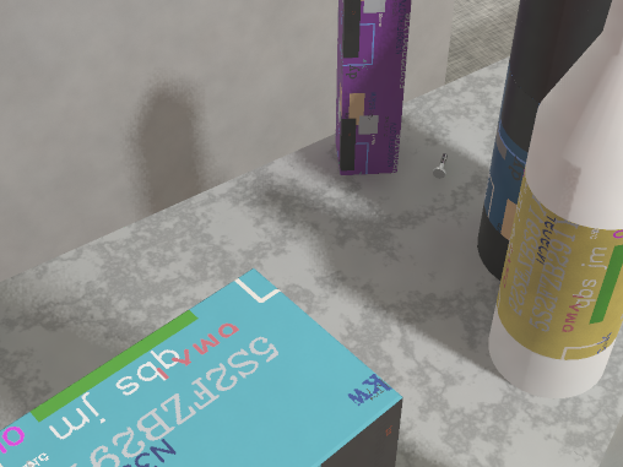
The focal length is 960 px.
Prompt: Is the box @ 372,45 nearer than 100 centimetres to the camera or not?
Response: yes

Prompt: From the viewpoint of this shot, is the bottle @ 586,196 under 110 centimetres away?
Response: yes

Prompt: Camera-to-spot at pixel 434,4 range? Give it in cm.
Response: 104.3 centimetres

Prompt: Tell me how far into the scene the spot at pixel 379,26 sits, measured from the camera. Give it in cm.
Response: 62.8 centimetres

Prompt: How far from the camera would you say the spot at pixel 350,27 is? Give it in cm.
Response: 62.7 centimetres

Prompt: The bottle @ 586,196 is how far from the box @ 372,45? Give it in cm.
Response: 22.7 centimetres

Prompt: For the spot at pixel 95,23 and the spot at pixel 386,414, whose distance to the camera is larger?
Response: the spot at pixel 95,23

